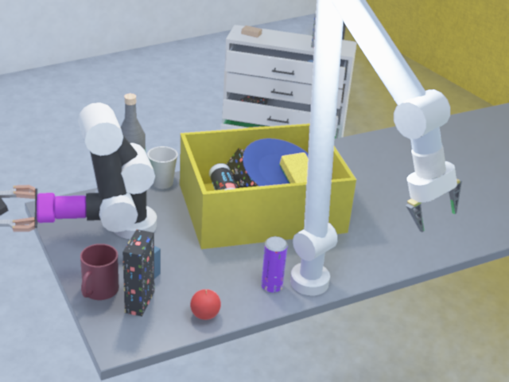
1. From this vantage point, how far off is the box at (138, 272)? Answer in feet. Number only.
5.8
2. Figure out whether the can at (273, 264) or the spot at (205, 182) is nearer the camera.
can at (273, 264)
3. what is distance of the spot at (195, 133) to the camera
Answer in feet. Number only.
7.2
4. Tell me if the spot at (180, 232) is farther away than the spot at (372, 98). True or false?
false
